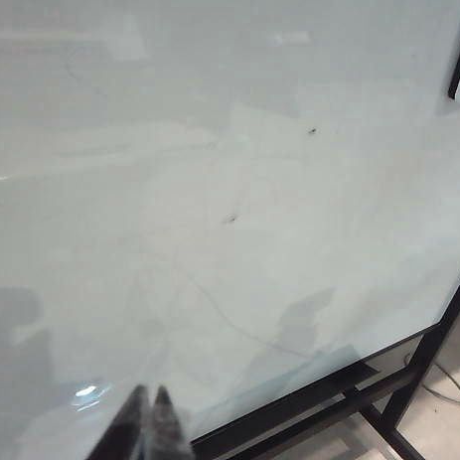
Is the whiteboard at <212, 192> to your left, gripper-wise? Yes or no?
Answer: No.
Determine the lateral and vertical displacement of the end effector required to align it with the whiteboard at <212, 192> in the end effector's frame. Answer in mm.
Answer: 21 mm right / 87 mm down.
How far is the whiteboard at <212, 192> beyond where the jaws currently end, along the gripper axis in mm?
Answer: About 292 mm.
